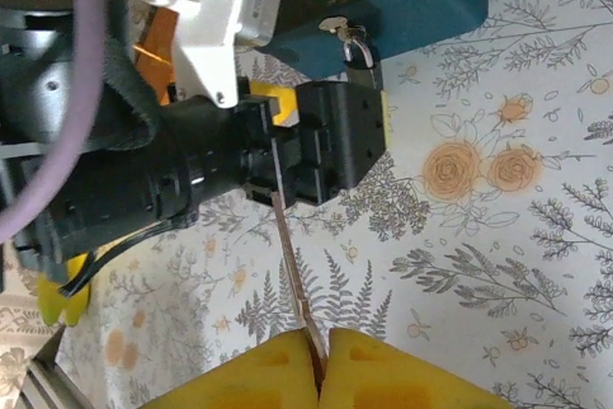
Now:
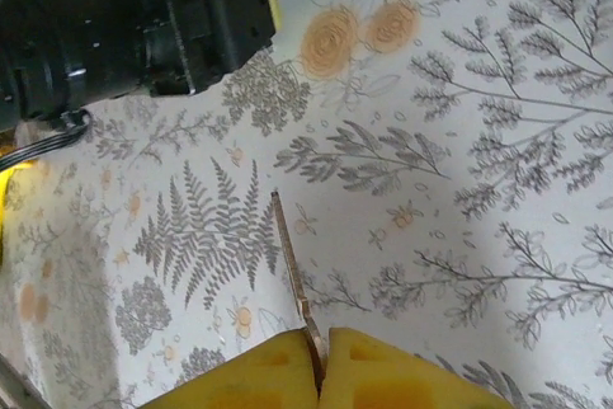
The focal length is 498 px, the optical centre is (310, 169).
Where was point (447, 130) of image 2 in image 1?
[564, 271]
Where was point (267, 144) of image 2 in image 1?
[383, 248]
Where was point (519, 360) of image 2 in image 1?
out of view
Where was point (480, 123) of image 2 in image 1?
[597, 272]
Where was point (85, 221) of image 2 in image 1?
[184, 282]
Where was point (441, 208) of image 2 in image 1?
[555, 340]
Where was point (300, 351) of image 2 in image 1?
on the gripper
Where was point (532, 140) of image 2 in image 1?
out of view
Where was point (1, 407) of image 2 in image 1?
out of view
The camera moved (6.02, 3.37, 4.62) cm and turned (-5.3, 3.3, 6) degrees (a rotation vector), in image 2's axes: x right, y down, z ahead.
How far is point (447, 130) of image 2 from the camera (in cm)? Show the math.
Match in image 1: (564, 271)
Lens distortion: small
With the camera's turn undone = (564, 271) rotated by (5.3, -3.3, -6) degrees = (533, 197)
Shift in x = 533 - 447 = 86 px
Pixels from centre = 533 - 310 = 223 px
Depth = (focal length * move right - pixels from centre * move ahead) / shift = (498 * 6.02 - 223 * 4.62) / 86 = (2997.96 - 1030.26) / 86 = 1967.7 / 86 = 22.9 cm
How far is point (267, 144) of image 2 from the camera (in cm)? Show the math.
Match in image 1: (383, 248)
Lens distortion: small
With the camera's turn undone = (383, 248) rotated by (5.3, -3.3, -6) degrees = (359, 195)
Shift in x = 359 - 267 = 92 px
Pixels from centre = 359 - 310 = 49 px
Depth = (focal length * move right - pixels from centre * move ahead) / shift = (498 * 6.02 - 49 * 4.62) / 92 = (2997.96 - 226.38) / 92 = 2771.58 / 92 = 30.1 cm
